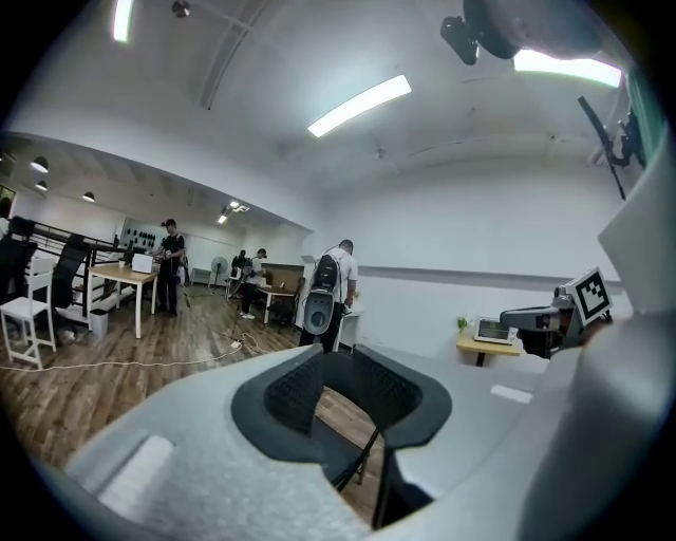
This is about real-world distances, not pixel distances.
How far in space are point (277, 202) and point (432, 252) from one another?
2704 mm

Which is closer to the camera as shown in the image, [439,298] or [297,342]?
[439,298]

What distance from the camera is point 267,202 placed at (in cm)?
255.1

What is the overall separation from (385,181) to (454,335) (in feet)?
8.971

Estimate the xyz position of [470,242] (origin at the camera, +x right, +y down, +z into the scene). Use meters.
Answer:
(1.711, -0.346, 1.689)

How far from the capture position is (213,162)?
69.38 inches

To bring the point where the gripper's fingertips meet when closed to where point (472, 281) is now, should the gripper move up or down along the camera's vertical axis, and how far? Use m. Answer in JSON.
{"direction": "down", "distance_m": 0.104}

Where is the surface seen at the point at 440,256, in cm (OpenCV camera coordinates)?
(139.0, -17.6, 192.2)

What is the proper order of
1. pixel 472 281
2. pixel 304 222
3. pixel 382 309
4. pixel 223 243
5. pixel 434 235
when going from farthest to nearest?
pixel 223 243
pixel 304 222
pixel 382 309
pixel 434 235
pixel 472 281

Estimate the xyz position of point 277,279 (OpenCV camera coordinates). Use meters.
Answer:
(-1.882, 0.317, 4.757)

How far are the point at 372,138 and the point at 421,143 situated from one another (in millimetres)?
742

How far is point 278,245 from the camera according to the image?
15.971ft

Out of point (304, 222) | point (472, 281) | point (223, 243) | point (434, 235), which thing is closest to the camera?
point (472, 281)

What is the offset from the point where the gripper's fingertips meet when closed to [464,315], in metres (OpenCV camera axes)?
(1.600, 0.535, 1.562)

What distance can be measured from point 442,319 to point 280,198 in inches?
129.17

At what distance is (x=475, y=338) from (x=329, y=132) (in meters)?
3.366

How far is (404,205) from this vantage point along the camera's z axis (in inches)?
92.83

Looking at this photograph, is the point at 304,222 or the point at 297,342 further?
the point at 304,222

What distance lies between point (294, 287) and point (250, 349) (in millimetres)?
2257

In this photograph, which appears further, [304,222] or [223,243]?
[223,243]

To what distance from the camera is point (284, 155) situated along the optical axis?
8.407 ft

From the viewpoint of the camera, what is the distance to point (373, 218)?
2.698m

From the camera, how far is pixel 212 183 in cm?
182.4

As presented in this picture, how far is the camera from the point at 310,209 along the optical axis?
3.270 m

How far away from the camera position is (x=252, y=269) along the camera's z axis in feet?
11.595

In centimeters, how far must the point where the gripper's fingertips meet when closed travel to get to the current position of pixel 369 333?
262.0

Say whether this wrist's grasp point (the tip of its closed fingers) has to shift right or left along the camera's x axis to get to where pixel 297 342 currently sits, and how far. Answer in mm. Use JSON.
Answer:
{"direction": "left", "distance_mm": 732}
